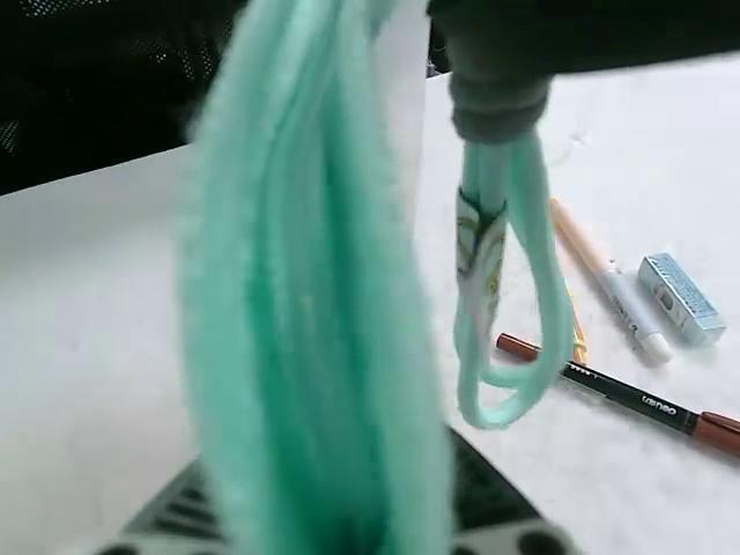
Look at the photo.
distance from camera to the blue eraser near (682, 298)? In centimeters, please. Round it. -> 29 centimeters.
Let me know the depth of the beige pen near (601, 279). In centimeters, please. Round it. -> It's about 32 centimeters away.
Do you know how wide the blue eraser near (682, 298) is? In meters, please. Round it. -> I'd put it at 0.02 meters.
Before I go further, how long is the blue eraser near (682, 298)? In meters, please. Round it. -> Somewhere around 0.06 meters.
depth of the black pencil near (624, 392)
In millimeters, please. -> 258 millimeters, roughly.
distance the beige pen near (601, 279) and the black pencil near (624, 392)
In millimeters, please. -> The distance is about 84 millimeters.
